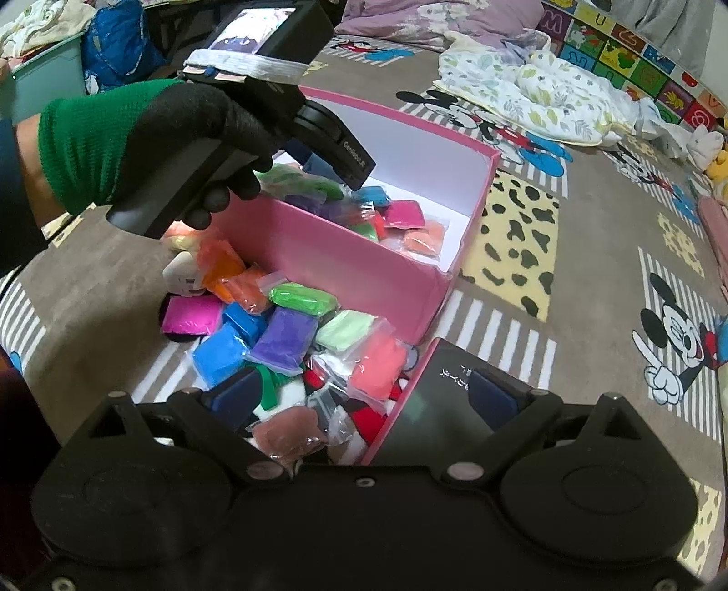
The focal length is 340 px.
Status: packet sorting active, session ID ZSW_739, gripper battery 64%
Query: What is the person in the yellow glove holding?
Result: The glove is green and black, not yellow, and it is holding a black handheld device.
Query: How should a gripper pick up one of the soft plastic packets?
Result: Pinch it gently to avoid tearing it.
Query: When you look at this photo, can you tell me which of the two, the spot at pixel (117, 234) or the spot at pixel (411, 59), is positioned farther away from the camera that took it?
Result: The spot at pixel (411, 59)
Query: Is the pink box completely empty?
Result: No, it has packets inside.
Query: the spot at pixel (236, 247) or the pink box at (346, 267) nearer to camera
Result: The pink box at (346, 267)
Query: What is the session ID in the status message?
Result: The session ID is ZSW_739.
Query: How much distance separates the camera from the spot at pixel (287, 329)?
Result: 10.5 inches
